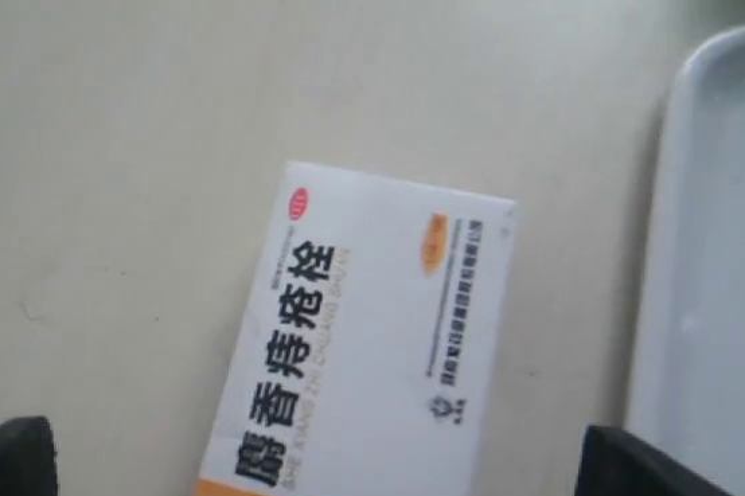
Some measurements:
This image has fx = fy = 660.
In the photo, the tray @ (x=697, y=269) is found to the right of the gripper.
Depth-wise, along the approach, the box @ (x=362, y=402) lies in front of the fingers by 0.8 inches.
